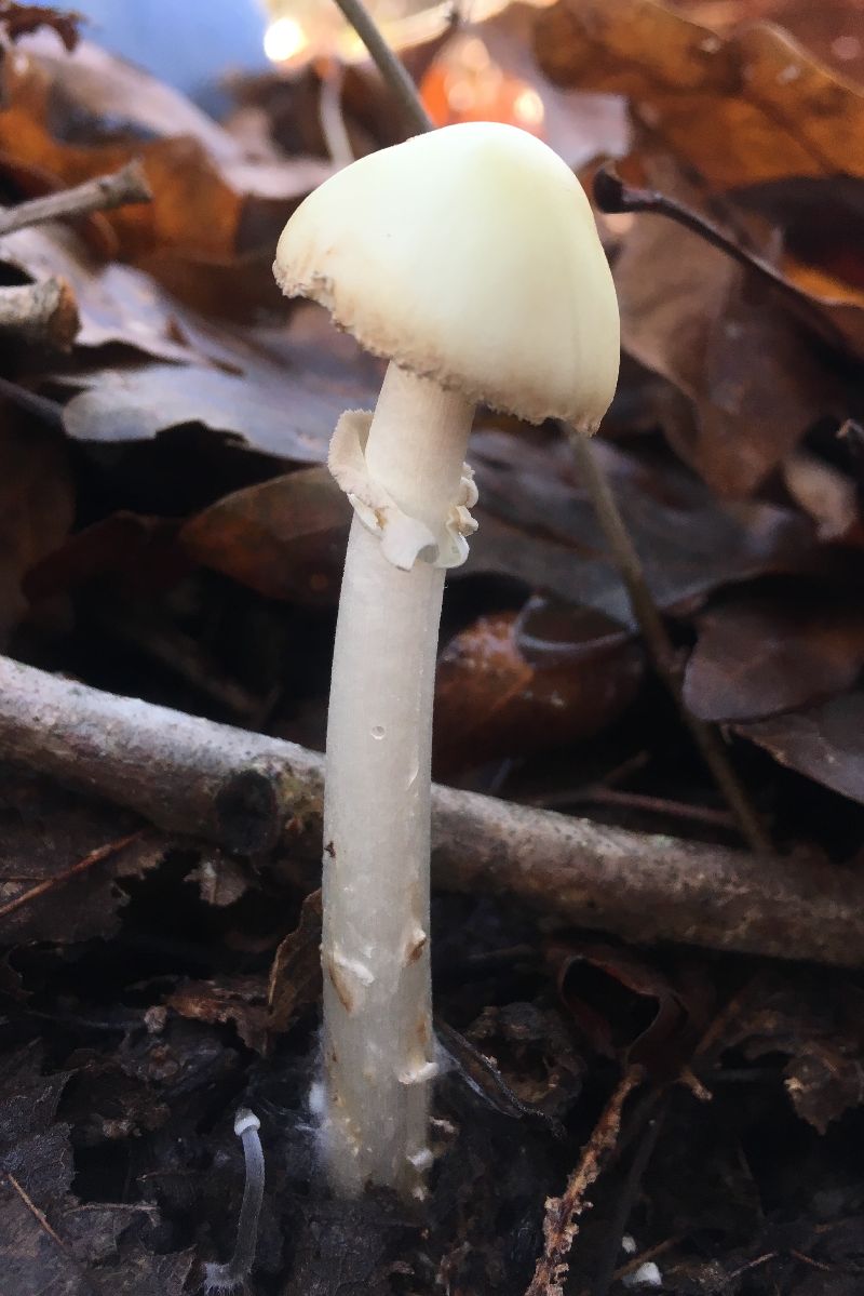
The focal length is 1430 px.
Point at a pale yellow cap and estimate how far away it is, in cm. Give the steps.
Pixel: (466, 269)
Opposite edges: (320, 187), (618, 356)
Span in pixels = √((618 − 320)² + (356 − 187)²) = 343 px
Physical span ≈ 2.7 cm
Distance = focal length × physical span / span in pixels = 1430 × 2.7 / 343 = 11.3 cm
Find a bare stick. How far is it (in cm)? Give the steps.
Pixel: (662, 640)
Opposite edges: (572, 430), (755, 851)
Span in pixels = √((755 − 572)² + (851 − 430)²) = 459 px
Physical span ≈ 5.4 cm
Distance = focal length × physical span / span in pixels = 1430 × 5.4 / 459 = 16.8 cm
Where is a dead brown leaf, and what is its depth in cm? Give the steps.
Pixel: (653, 518)
Opposite edges: (480, 507), (813, 559)
Span in pixels = √((813 − 480)² + (559 − 507)²) = 337 px
Physical span ≈ 4.5 cm
Distance = focal length × physical span / span in pixels = 1430 × 4.5 / 337 = 19.1 cm
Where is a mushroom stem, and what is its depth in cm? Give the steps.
Pixel: (387, 805)
Opposite edges: (354, 1193), (406, 377)
Span in pixels = √((406 − 354)² + (1193 − 377)²) = 818 px
Physical span ≈ 7.8 cm
Distance = focal length × physical span / span in pixels = 1430 × 7.8 / 818 = 13.6 cm
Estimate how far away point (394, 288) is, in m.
0.112
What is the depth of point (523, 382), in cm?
11.4
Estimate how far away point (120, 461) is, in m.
0.171
